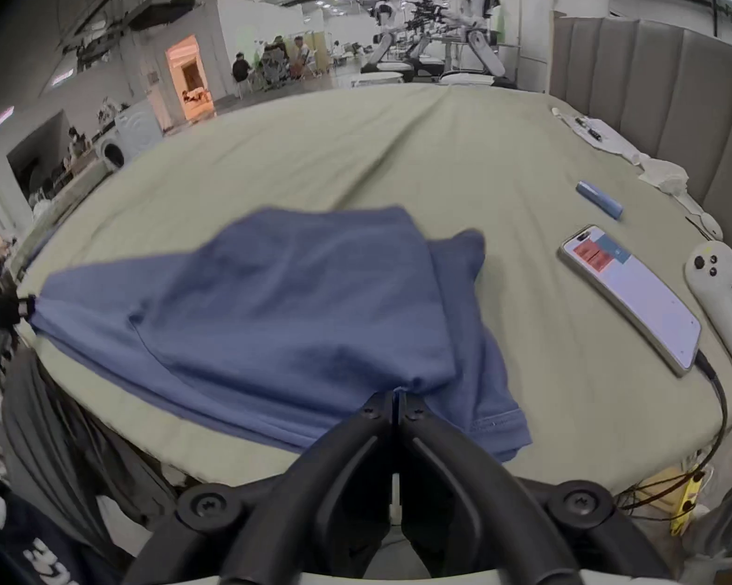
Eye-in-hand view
Q: Are the camera and the spot at pixel column 407, row 128 separated by more than 30 cm? Reply YES or NO.
A: YES.
Q: What is the distance between the camera and the spot at pixel column 214, row 167 in cm? Roughly is fine. Answer in a sentence.
A: Its depth is about 40 cm.
Q: Could you estimate how far the spot at pixel column 512, row 84 is from the camera in cm? Roughly is fine. Tell me briefly.
A: 161 cm from the camera.
Q: Looking at this photo, what's the depth of the spot at pixel column 437, row 390 in cm? Roughly is fine. Answer in a sentence.
A: It's 12 cm away.
Q: Which is nearest the camera out of the spot at pixel column 439, row 457 and the spot at pixel column 319, row 242? Answer in a sentence.
A: The spot at pixel column 439, row 457 is nearer the lens.
Q: Checking: how far is the spot at pixel column 455, row 299 from my camera right now in cm? Roughly is fine. Answer in a sentence.
A: Its depth is about 15 cm.
